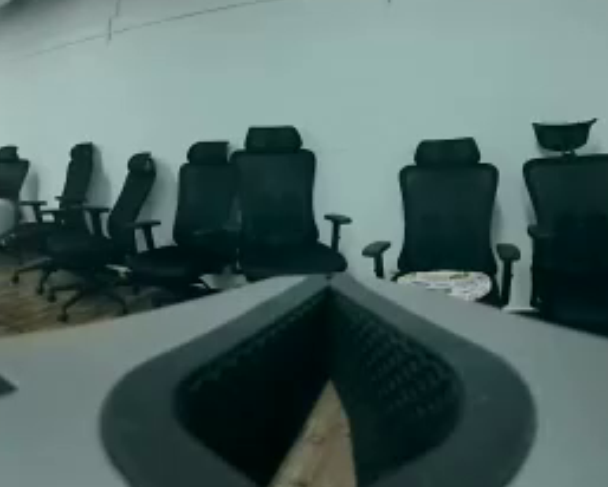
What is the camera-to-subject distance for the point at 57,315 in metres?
2.30

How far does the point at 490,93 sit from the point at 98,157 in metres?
3.04

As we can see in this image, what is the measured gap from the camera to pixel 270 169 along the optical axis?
82.53 inches

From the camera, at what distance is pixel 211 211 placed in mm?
2266

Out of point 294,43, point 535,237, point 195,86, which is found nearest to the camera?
point 535,237

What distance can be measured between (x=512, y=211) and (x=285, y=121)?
4.801 ft

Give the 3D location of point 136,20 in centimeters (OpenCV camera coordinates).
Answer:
(-145.9, -172.4, 243.0)

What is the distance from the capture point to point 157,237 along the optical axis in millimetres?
2709

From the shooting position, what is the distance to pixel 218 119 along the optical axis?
232.5 cm

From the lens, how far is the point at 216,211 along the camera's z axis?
7.375 feet

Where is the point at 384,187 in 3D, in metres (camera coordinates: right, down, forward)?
(0.465, -0.307, 2.046)

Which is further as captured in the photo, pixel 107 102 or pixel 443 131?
pixel 107 102

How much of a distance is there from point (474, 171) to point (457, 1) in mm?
1025

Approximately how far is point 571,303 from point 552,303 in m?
0.08

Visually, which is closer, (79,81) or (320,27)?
(320,27)

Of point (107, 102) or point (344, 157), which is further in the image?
point (107, 102)

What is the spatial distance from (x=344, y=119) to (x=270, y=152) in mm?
487

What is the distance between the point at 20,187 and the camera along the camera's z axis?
10.051 ft

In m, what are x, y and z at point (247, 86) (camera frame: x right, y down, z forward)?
(-0.396, -1.011, 2.197)

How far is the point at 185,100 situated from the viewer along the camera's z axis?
7.846 feet

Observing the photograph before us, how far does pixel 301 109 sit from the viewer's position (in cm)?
210.5

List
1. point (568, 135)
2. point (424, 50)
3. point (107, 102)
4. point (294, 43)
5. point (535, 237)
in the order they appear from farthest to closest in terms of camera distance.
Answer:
point (107, 102), point (294, 43), point (424, 50), point (568, 135), point (535, 237)

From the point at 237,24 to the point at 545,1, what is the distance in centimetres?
202.1
